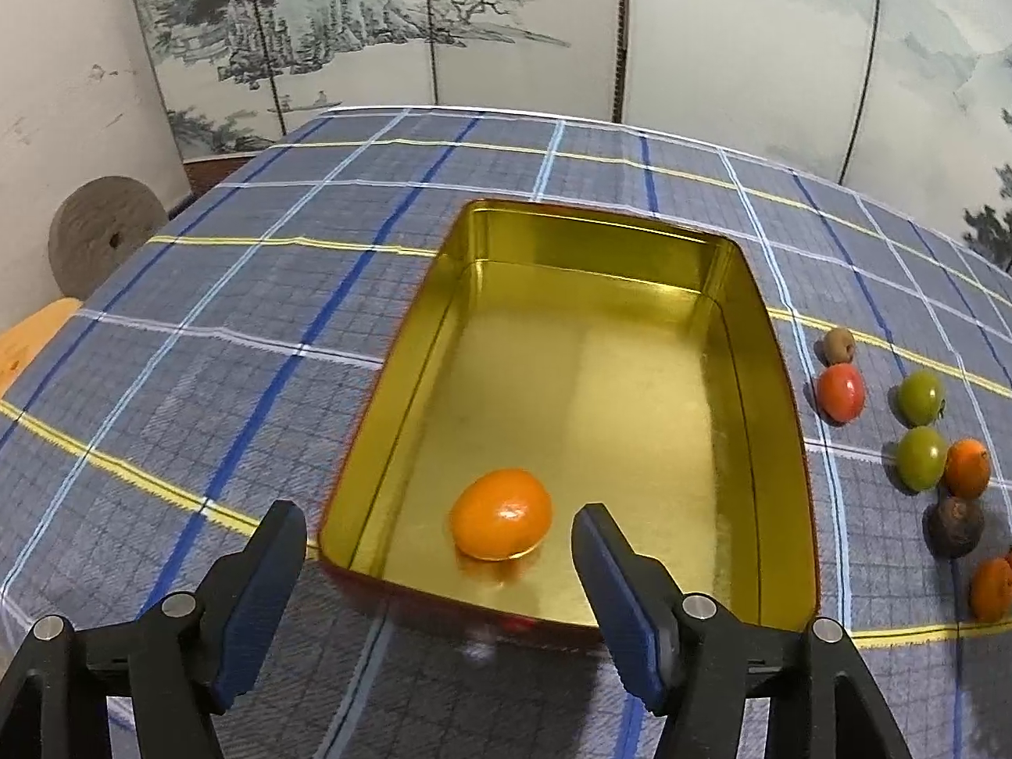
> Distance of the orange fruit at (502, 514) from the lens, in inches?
~6.6 in
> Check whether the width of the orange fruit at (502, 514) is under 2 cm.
no
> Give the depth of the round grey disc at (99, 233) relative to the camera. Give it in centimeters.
~118.8 cm
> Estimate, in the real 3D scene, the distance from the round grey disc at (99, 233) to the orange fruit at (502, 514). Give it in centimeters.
~157.0 cm
